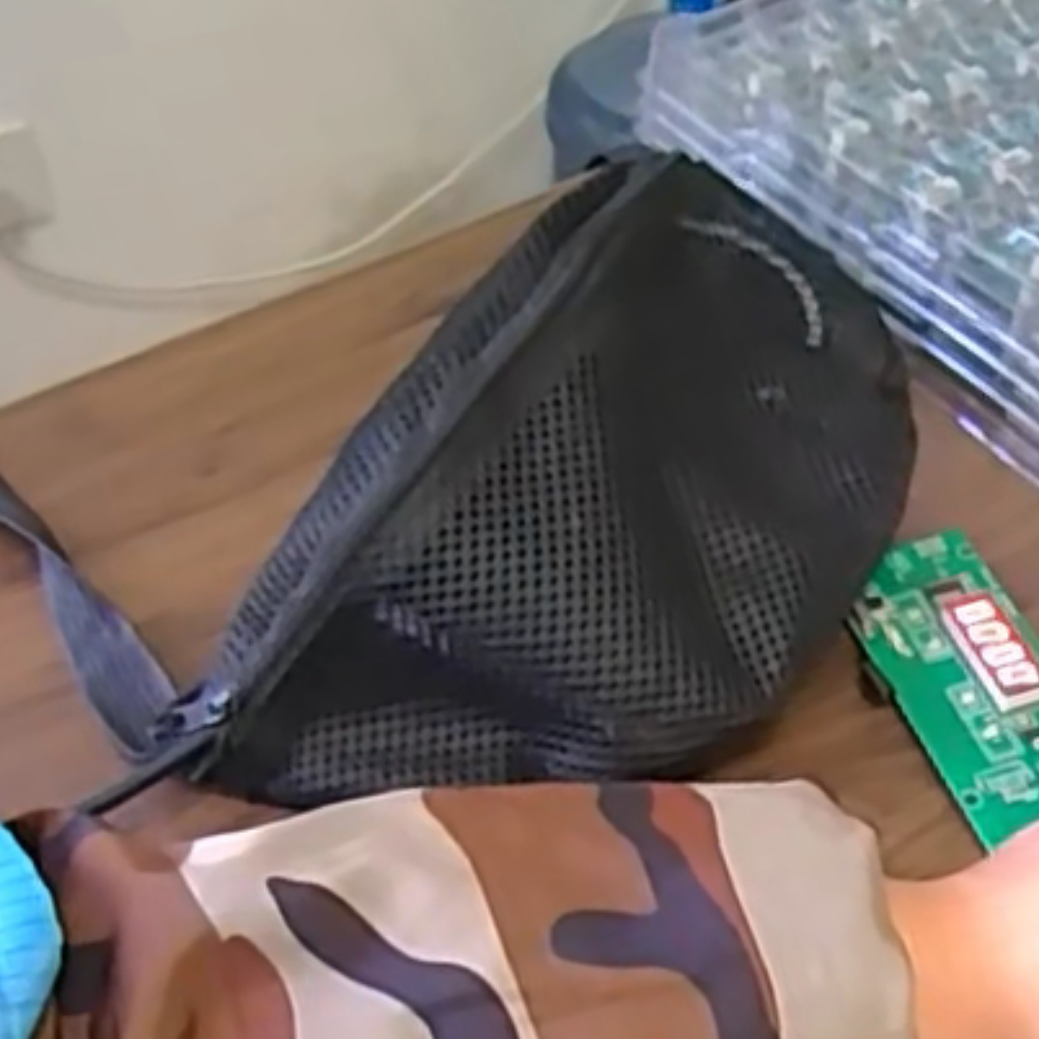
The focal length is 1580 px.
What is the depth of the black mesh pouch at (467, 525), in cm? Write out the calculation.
Edges: (722, 176), (250, 802)
Actual size ≈ 21.6 cm
Apparent size = √((722 - 250)² + (802 - 176)²) = 784 px
Depth = focal length × actual size / apparent size = 1580 × 21.6 / 784 = 43.5 cm
